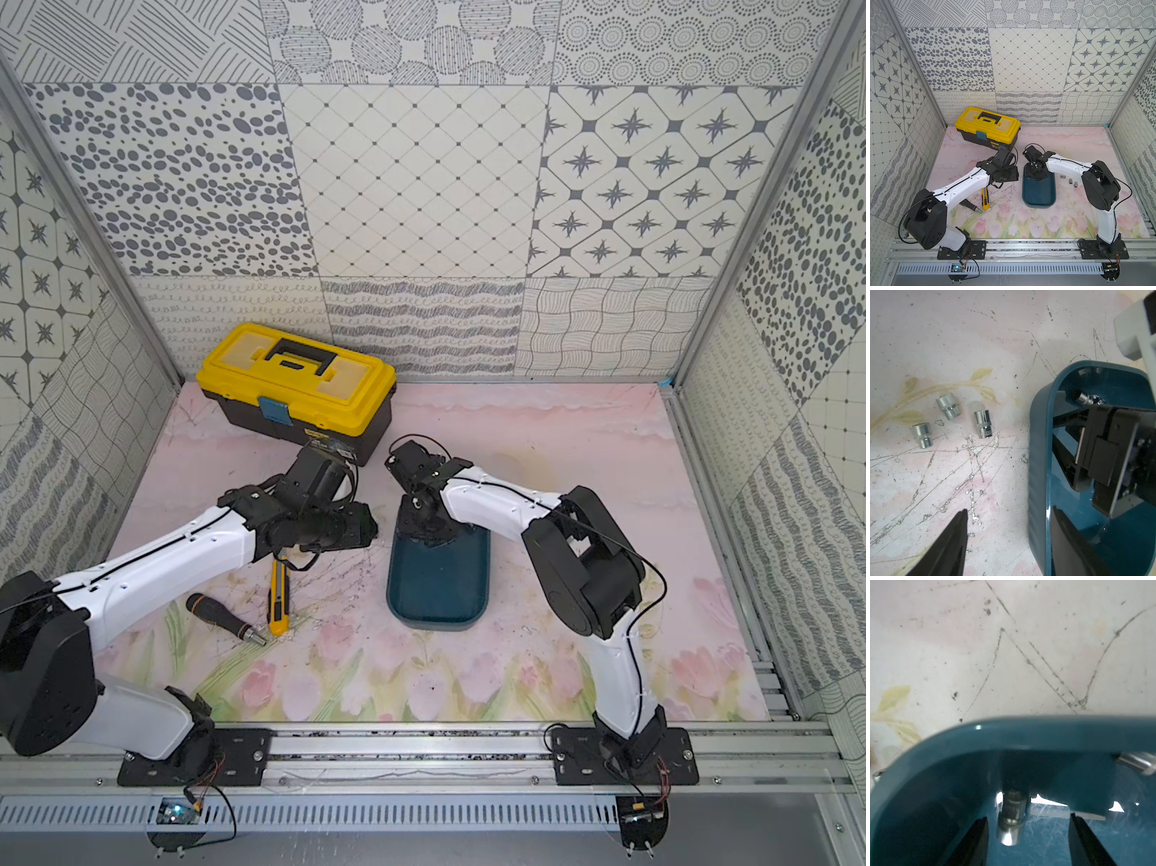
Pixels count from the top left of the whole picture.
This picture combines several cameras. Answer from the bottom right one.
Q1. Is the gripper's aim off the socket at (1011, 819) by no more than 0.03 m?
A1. yes

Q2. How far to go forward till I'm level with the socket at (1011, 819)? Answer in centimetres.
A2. 1.4 cm

